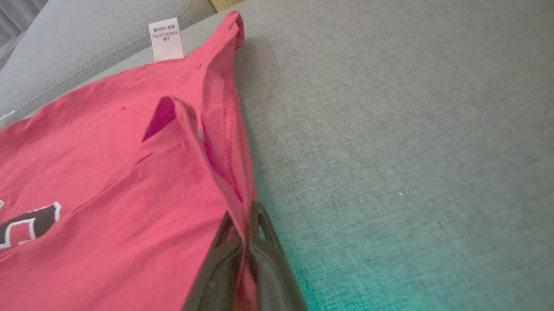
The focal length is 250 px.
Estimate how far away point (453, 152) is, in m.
0.110
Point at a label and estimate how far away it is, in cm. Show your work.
Location: (164, 29)
Edges: (151, 42), (180, 37)
Size in the image = √((180 − 151)² + (42 − 37)²) = 29 px
Physical size ≈ 2.5 cm
Distance from the camera = focal length × physical size ÷ size in the image = 250 × 2.5 ÷ 29 = 21.6 cm
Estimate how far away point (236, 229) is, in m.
0.094
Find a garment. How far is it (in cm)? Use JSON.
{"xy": [108, 181], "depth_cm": 14.5}
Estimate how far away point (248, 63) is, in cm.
18.8
